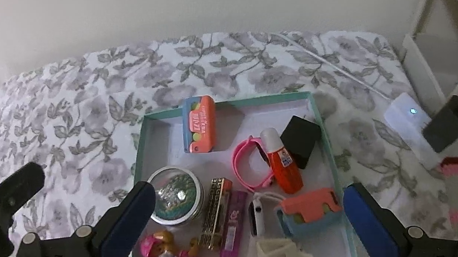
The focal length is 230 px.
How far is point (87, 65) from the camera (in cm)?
42.3
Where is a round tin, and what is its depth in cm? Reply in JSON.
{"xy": [178, 190], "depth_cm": 22.9}
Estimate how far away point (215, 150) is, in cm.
28.4
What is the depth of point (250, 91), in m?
0.34
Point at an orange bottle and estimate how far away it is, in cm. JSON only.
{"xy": [287, 173], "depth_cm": 22.9}
